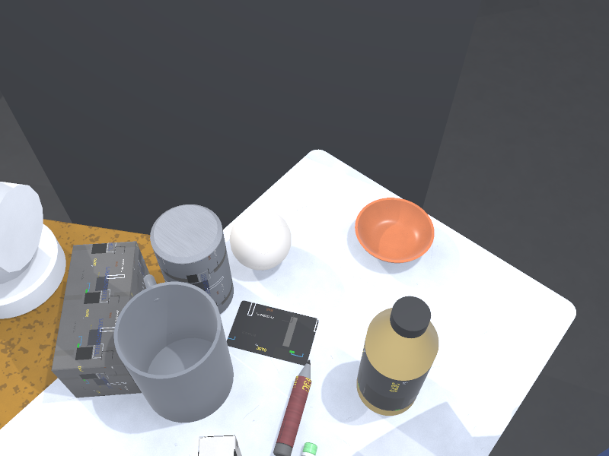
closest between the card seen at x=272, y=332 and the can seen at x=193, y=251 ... can
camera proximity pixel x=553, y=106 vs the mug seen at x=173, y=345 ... mug seen at x=173, y=345
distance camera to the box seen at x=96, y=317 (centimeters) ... 54.5
